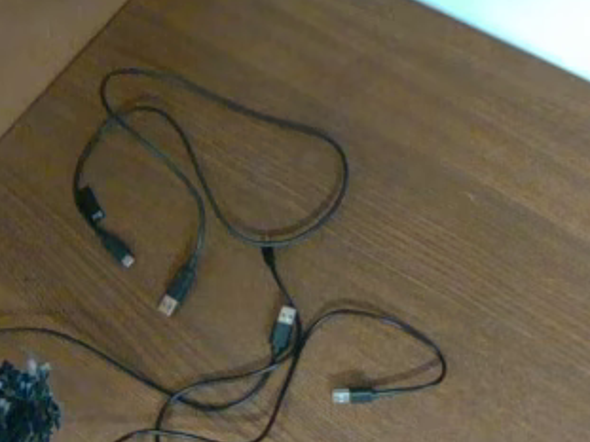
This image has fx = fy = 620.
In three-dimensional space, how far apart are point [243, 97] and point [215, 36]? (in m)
~0.075 m
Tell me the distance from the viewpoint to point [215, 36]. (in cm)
~59.0 cm
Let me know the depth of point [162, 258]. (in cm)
~51.0 cm
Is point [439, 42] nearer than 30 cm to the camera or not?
no
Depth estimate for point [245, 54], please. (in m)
~0.580 m
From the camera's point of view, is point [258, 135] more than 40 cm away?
yes
